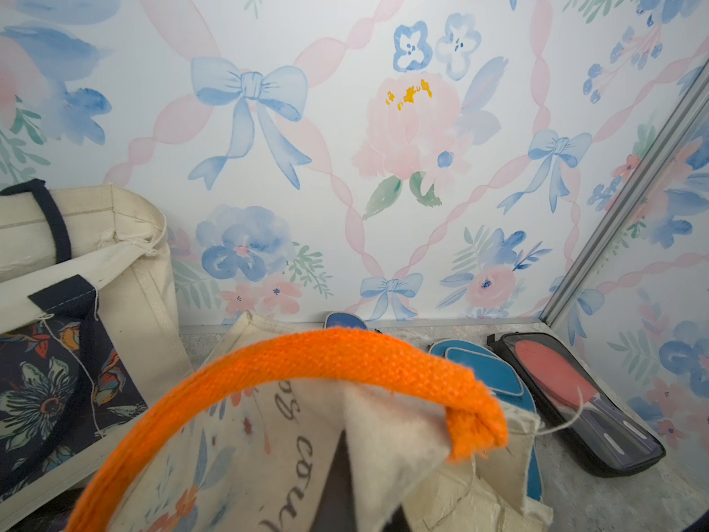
[request] Next: depth of the point at 630,273 minus depth of the point at 109,220.
(A) 16.6 cm
(B) 9.3 cm
(C) 53.8 cm
(D) 29.9 cm
[reply] D
[request] the depth at the point at 510,150?
(A) 16.0 cm
(B) 54.3 cm
(C) 29.5 cm
[reply] B
[request] The point at 63,345 or the point at 676,433, which one's closer?
(A) the point at 63,345
(B) the point at 676,433
[reply] A
[request] How far is the point at 557,193 from me, looking through this camera?
(A) 62.3 cm
(B) 6.7 cm
(C) 29.6 cm
(D) 14.1 cm
[reply] A
